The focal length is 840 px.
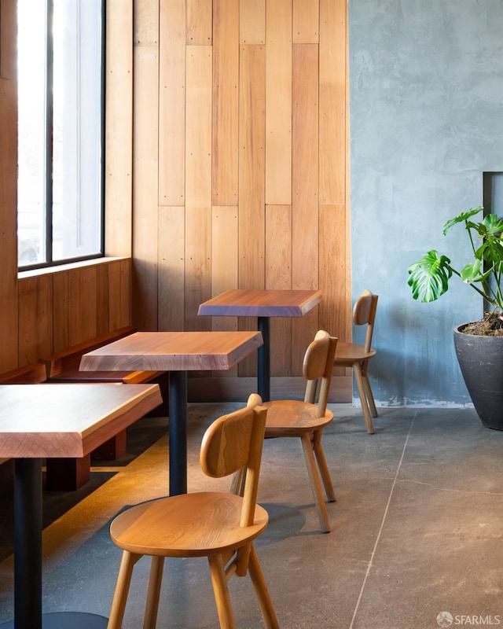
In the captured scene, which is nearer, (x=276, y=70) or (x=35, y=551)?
(x=35, y=551)

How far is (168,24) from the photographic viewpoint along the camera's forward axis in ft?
18.2

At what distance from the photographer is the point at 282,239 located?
559cm

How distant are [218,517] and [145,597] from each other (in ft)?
2.33

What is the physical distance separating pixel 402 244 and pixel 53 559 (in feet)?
10.6

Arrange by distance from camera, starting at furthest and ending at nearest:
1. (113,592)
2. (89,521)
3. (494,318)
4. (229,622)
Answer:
(494,318) > (89,521) > (113,592) > (229,622)

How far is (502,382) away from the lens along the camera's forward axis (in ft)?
15.4

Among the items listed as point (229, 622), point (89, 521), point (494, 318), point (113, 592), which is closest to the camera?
point (229, 622)

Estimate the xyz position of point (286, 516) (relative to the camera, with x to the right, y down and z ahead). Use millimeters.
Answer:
(143, 824, 3426)

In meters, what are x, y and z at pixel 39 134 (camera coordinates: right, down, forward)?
(-1.14, -0.97, 4.50)

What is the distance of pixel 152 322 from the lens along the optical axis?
5734mm

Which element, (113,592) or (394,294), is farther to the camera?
(394,294)

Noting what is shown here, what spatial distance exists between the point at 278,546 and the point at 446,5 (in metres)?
3.69

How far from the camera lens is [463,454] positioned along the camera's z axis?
432 centimetres

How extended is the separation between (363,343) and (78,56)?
8.38ft

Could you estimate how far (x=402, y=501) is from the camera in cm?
359

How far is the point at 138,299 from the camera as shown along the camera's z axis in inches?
226

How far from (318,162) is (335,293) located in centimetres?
88

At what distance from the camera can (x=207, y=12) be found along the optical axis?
554 centimetres

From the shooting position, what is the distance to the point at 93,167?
552cm

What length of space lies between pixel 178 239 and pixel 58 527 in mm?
2709

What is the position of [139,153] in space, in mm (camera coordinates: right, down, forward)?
(-754, -1082, 5645)

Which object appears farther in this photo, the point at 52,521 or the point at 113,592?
the point at 52,521
